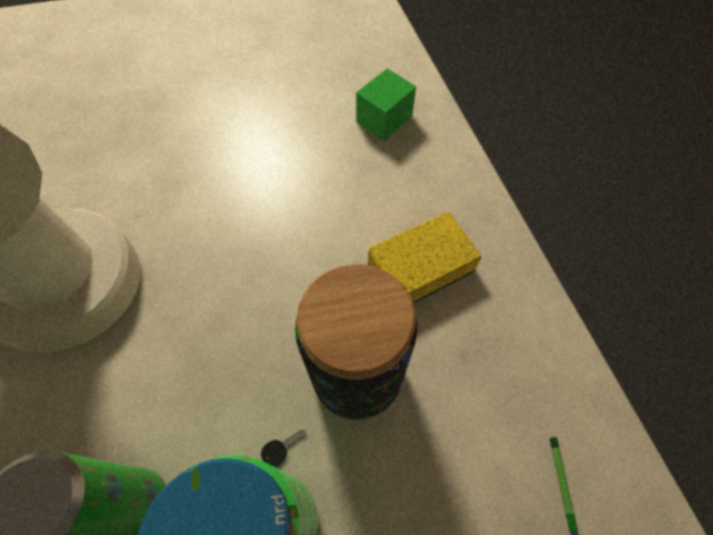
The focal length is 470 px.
[INFO] measured depth of the sponge at (427, 256): 45 cm
[INFO] the pen at (563, 487) range from camera: 38 cm
[INFO] real distance the key at (279, 449) to the sponge at (427, 256): 22 cm
[INFO] straight-line distance the jar at (357, 339) to the pen at (563, 487): 24 cm
[INFO] the surface at (285, 499) depth value: 26 cm
[INFO] camera proximity the key at (279, 449) vs the surface at (586, 270): the key at (279, 449)
